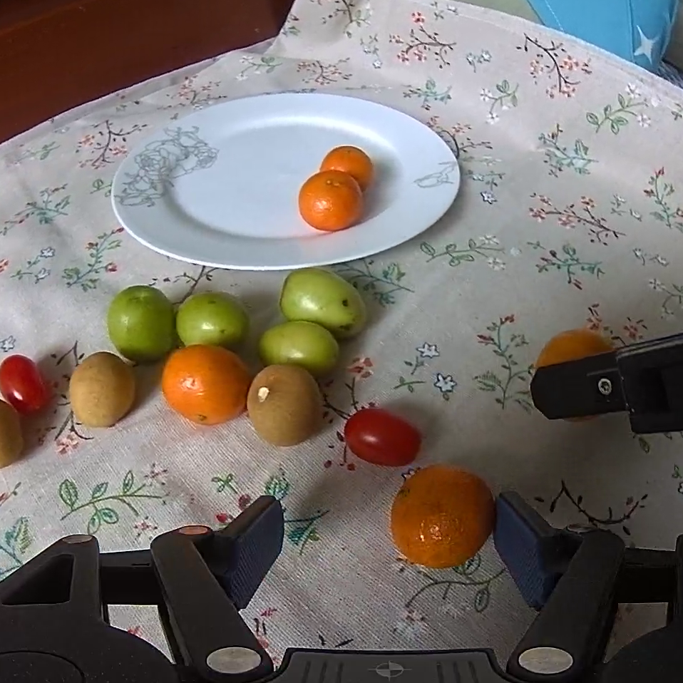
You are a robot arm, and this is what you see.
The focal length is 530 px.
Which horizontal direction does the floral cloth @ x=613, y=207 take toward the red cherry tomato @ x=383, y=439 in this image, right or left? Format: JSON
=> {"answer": "left"}
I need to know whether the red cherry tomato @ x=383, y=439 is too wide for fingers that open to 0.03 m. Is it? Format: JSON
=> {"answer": false}
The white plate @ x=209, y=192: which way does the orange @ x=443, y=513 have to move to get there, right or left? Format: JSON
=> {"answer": "left"}
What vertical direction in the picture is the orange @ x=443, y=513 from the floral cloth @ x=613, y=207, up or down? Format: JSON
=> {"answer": "down"}
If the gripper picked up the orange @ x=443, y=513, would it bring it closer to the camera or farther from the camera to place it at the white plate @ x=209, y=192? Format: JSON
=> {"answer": "farther"}
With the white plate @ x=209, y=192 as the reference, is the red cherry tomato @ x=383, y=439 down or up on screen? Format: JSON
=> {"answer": "down"}
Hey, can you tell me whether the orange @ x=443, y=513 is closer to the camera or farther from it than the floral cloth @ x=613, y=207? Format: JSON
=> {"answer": "closer"}
